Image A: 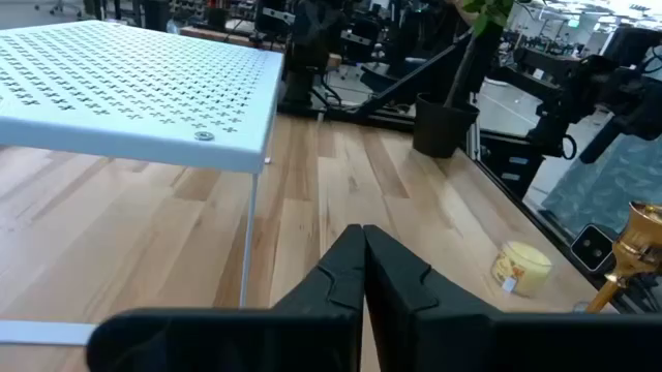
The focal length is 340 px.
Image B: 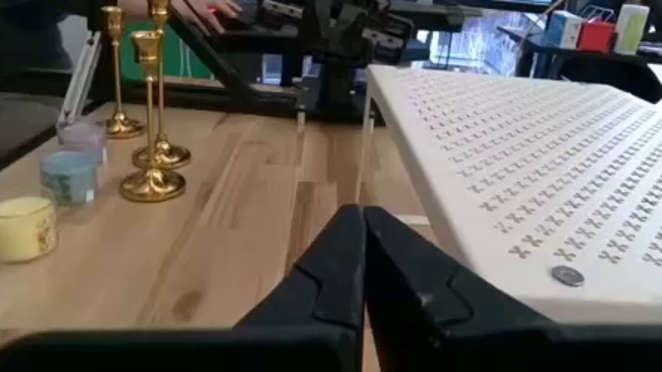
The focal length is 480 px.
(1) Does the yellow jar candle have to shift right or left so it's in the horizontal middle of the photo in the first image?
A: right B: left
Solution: B
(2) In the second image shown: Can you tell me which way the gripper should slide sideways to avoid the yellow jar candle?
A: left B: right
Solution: B
